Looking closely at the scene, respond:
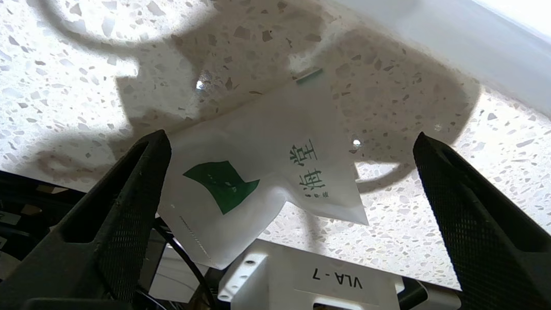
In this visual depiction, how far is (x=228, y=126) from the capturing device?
0.408 feet

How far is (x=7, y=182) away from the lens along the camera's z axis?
0.941ft

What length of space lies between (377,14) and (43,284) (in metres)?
0.12

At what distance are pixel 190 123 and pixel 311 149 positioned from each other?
53mm

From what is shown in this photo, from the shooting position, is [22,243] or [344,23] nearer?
[344,23]

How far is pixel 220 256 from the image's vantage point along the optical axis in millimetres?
150

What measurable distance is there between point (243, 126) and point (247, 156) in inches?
0.44

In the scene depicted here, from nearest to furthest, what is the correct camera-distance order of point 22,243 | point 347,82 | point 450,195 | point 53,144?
point 450,195 → point 347,82 → point 53,144 → point 22,243

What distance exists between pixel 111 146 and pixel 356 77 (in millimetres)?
109

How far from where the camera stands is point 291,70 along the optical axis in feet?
0.40

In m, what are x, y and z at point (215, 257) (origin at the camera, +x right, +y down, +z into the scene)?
(-0.027, 0.046, 0.150)

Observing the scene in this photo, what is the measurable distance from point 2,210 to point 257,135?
0.987ft

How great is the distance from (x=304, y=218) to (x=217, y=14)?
0.11 meters

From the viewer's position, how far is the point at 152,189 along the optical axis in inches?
4.18

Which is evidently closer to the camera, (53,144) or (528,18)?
(528,18)

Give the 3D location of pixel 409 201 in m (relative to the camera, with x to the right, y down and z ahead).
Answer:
(0.067, 0.023, 0.171)

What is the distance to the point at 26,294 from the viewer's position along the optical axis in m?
0.06

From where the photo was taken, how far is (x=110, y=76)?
0.405 feet

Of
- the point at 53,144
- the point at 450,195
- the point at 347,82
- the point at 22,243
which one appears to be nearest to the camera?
the point at 450,195

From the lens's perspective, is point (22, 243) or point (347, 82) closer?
point (347, 82)

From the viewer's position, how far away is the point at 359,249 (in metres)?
0.20

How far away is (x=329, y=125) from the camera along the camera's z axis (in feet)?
0.38

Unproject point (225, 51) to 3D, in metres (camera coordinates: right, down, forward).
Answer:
(-0.017, -0.036, 0.117)
